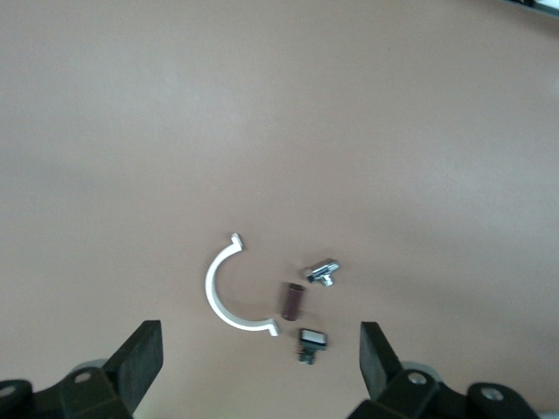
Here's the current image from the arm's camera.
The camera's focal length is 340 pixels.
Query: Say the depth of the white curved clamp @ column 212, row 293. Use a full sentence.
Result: From where the picture was taken, the white curved clamp @ column 212, row 293 is about 615 millimeters away.
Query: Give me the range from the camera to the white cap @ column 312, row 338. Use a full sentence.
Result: The scene depth at the white cap @ column 312, row 338 is 617 millimeters.
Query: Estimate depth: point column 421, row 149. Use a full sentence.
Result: From where the picture was taken, point column 421, row 149 is about 577 millimeters away.
